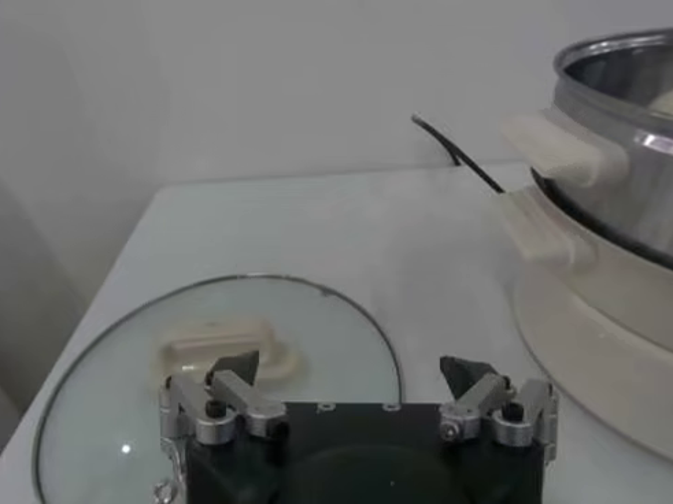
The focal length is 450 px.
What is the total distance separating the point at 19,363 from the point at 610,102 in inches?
39.77

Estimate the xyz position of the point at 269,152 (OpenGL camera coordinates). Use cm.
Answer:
(-9.9, 14.5, -65.9)

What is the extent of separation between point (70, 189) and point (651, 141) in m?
0.704

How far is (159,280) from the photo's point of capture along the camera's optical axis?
49.2 centimetres

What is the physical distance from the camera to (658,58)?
37.3cm

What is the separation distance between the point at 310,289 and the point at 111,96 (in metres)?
0.391

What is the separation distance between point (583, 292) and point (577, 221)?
0.174 ft

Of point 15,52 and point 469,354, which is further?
point 15,52

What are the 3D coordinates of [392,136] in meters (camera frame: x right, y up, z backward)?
(0.082, 0.169, -0.662)

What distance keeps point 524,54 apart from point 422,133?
0.165 meters

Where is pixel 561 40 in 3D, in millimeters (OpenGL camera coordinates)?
(297, 279, -598)

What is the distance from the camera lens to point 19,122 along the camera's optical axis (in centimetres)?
60.1

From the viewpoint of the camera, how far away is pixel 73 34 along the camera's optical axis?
55.0 centimetres

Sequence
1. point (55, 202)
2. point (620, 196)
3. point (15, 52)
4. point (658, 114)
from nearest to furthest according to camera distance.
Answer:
1. point (658, 114)
2. point (620, 196)
3. point (15, 52)
4. point (55, 202)

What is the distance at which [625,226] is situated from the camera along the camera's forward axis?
26.6cm

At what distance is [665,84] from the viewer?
0.380 metres

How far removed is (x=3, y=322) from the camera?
78.7 centimetres

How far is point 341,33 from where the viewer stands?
22.71 inches

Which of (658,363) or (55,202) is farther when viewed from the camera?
(55,202)

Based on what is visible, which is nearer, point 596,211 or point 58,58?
point 596,211

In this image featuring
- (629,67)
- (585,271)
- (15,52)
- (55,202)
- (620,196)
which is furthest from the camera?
(55,202)

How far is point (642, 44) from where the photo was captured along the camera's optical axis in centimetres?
36.7

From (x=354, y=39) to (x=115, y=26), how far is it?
0.298 metres
